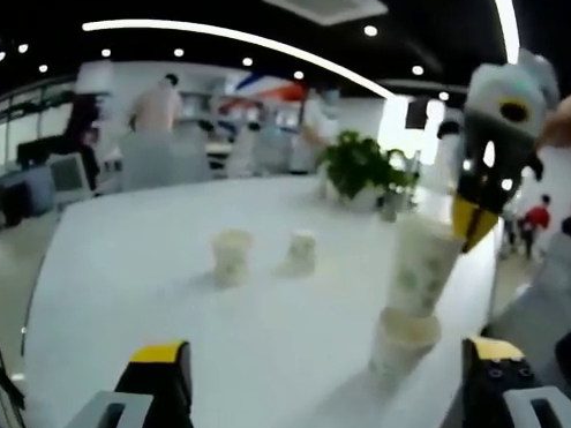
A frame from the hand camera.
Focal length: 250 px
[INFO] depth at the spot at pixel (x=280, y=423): 18.7 cm
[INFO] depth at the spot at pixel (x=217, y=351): 27.8 cm
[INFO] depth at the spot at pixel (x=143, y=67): 366.3 cm
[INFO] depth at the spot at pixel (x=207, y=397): 20.9 cm
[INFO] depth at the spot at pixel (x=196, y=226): 65.3 cm
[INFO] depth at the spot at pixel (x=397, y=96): 503.4 cm
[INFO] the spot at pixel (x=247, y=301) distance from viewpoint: 38.4 cm
